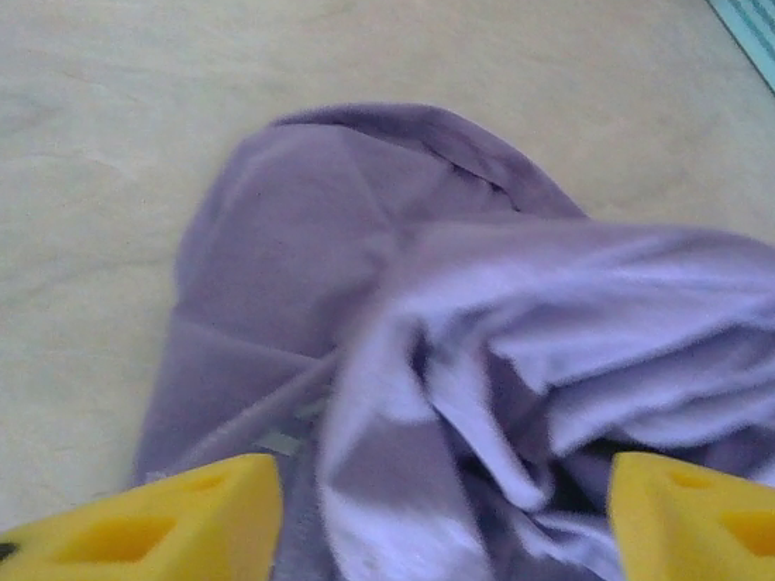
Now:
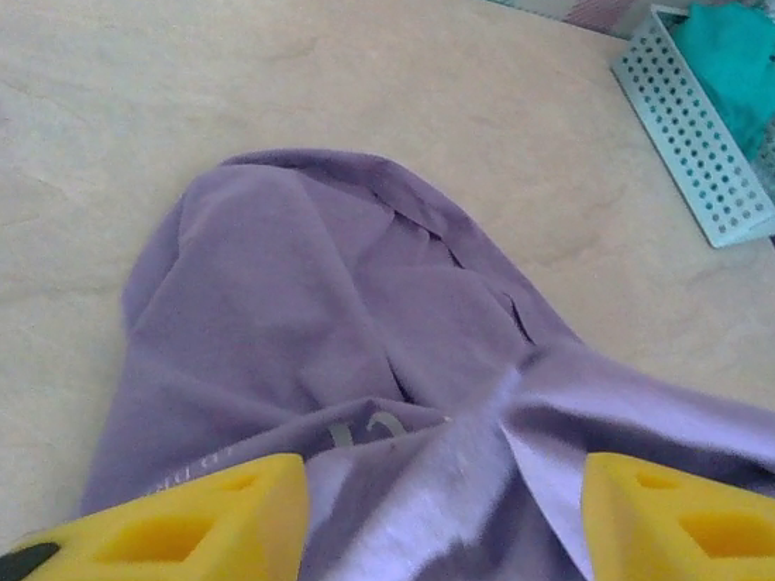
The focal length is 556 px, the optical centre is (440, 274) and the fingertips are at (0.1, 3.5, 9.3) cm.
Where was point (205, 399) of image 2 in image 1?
[245, 357]
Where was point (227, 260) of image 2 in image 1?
[266, 221]
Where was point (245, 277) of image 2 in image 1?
[285, 236]
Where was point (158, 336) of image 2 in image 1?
[202, 300]
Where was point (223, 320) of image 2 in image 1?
[263, 280]
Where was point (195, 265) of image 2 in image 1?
[234, 230]
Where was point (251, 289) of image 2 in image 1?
[290, 248]
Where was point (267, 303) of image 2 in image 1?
[306, 261]
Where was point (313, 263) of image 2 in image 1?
[354, 219]
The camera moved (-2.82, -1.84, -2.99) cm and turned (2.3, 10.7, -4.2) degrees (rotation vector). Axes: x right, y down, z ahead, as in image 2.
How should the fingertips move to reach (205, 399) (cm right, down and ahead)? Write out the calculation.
Same point in image 1: (245, 357)
Lens distortion: small
Corrected for the turn = (245, 357) rotated by (-2.3, -10.7, 4.2) degrees = (110, 369)
Shift in x = 110 - 205 = -95 px
Pixels from centre = 110 - 440 = -330 px
Depth = (focal length * move right - pixels from centre * move ahead) / shift = (556 * (-2.82) - (-330) * (-2.99)) / (-95) = (-1567.92 - 986.7) / (-95) = -2554.62 / (-95) = 26.9 cm
Right of the camera = (x - centre x) * depth / focal length = (205 - 440) * 26.9 / 556 = -11.4 cm
Down from the camera = (y - centre y) * depth / focal length = (399 - 274) * 26.9 / 556 = 6.0 cm
Offset = (right, down, depth) - fingertips = (-11.4, 6.0, 26.9) - (0.1, 3.5, 9.3) = (-11.5, 2.5, 17.6) cm
Between the fingers? no
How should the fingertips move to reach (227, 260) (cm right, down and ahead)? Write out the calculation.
Same point in image 1: (266, 221)
Lens distortion: small
Corrected for the turn = (266, 221) rotated by (-2.3, -10.7, 4.2) degrees = (148, 223)
Shift in x = 148 - 227 = -79 px
Pixels from centre = 148 - 440 = -292 px
Depth = (focal length * move right - pixels from centre * move ahead) / shift = (556 * (-2.82) - (-292) * (-2.99)) / (-79) = (-1567.92 - 873.08) / (-79) = -2441 / (-79) = 30.9 cm
Right of the camera = (x - centre x) * depth / focal length = (227 - 440) * 30.9 / 556 = -11.8 cm
Down from the camera = (y - centre y) * depth / focal length = (260 - 274) * 30.9 / 556 = -0.8 cm
Offset = (right, down, depth) - fingertips = (-11.8, -0.8, 30.9) - (0.1, 3.5, 9.3) = (-11.9, -4.3, 21.6) cm
Between the fingers? no
